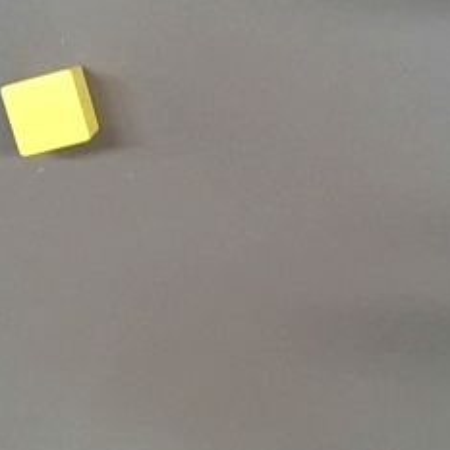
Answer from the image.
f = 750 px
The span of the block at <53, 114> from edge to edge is 0.055 m.
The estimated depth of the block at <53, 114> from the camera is 0.495 m.
